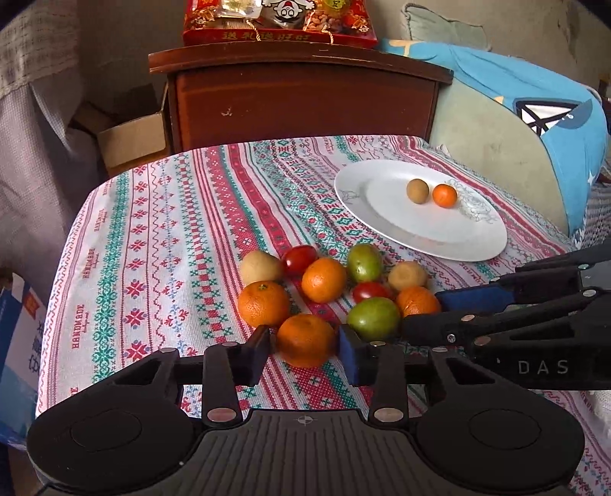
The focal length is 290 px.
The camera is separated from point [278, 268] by 19.5cm.
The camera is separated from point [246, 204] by 28.4cm.
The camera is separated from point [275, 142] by 36.4cm.
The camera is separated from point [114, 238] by 23.3cm.
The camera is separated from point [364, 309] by 16.4cm.
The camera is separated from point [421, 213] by 28.6cm.
